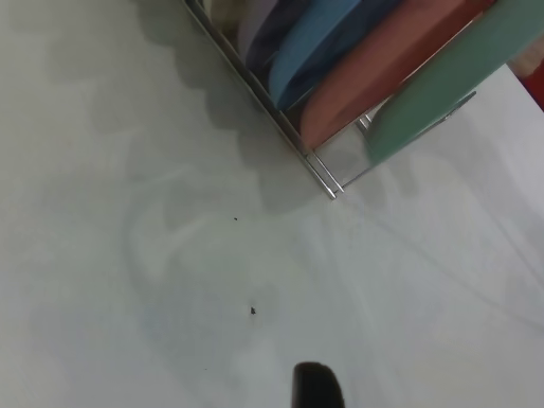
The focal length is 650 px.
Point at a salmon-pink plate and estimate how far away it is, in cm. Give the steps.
Pixel: (381, 69)
Opposite edges: (366, 36), (404, 78)
Size in the image = √((404 - 366)² + (78 - 36)²) = 57 px
True size ≈ 3.3 cm
Distance = focal length × true size / size in the image = 650 × 3.3 / 57 = 37.6 cm
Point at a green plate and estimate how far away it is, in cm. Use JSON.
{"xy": [445, 84], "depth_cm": 34.5}
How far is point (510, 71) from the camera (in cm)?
78.4
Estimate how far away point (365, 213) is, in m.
0.54
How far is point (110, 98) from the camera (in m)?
0.44
